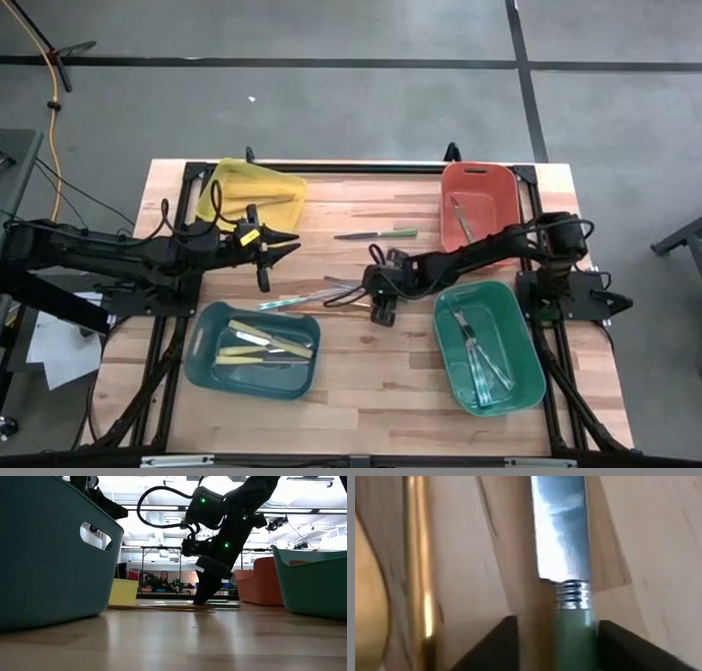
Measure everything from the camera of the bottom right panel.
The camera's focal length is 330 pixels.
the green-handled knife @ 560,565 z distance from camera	102 millimeters
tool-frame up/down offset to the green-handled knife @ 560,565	23 millimeters up
